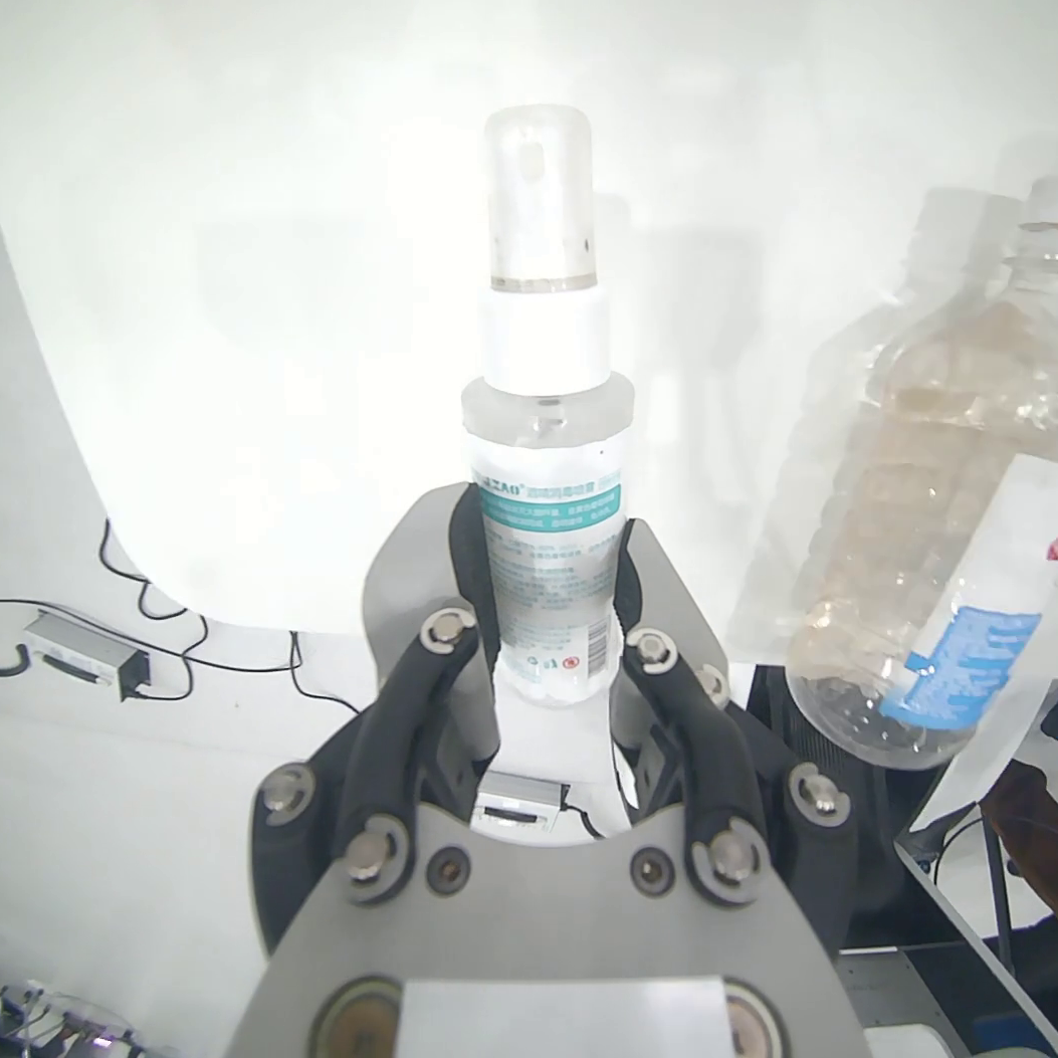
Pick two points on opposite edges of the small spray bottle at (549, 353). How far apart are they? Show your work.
Real size ≈ 14.0 cm
Edge pixels: (533, 699), (562, 106)
Size in pixels = √((562 - 533)² + (699 - 106)²) = 594 px
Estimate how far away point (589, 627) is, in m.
0.135
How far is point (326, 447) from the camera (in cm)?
18.3
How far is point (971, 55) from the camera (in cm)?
11.4
